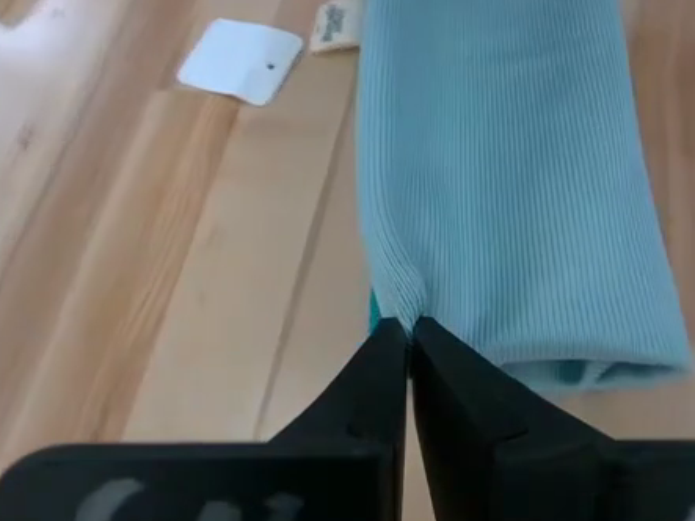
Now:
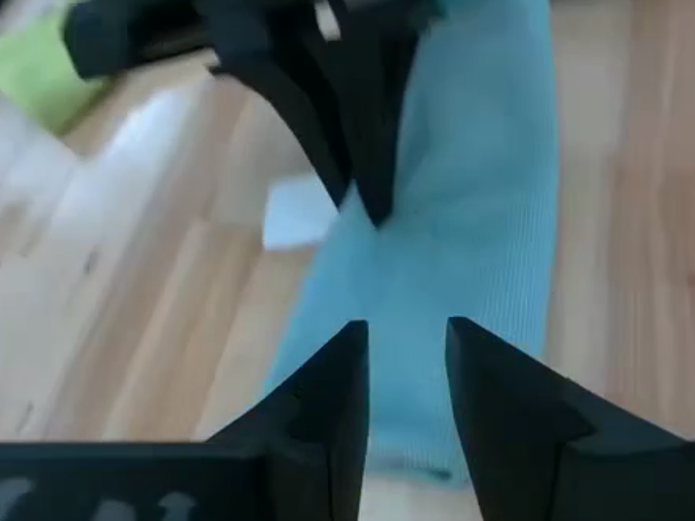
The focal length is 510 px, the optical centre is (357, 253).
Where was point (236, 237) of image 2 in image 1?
[205, 108]
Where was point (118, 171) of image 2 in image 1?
[53, 35]
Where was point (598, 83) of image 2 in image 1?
out of view
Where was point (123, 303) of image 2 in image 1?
[70, 181]
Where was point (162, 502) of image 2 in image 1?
on the gripper
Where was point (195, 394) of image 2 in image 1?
[165, 275]
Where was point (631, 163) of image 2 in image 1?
[646, 36]
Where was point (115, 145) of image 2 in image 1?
[47, 4]
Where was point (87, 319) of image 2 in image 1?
[26, 199]
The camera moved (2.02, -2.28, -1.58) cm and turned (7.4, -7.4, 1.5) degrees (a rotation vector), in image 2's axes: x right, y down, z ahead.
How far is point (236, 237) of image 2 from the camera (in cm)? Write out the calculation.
Match in image 1: (205, 108)
Lens distortion: small
With the camera's turn undone = (205, 108) rotated by (-7.4, 7.4, -1.5) degrees = (275, 183)
Parallax in y = 183 − 237 = -54 px
Pixels from centre = 183 − 253 = -70 px
Depth = (focal length × move down − pixels from centre × move ahead) / parallax = (510 × (-2.28) − (-70) × (-1.58)) / (-54) = (-1162.8 − 110.6) / (-54) = -1273.4 / (-54) = 23.6 cm
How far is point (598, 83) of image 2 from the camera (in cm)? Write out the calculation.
Match in image 1: out of view, so can't triangulate
Estimated depth ≈ 20.1 cm
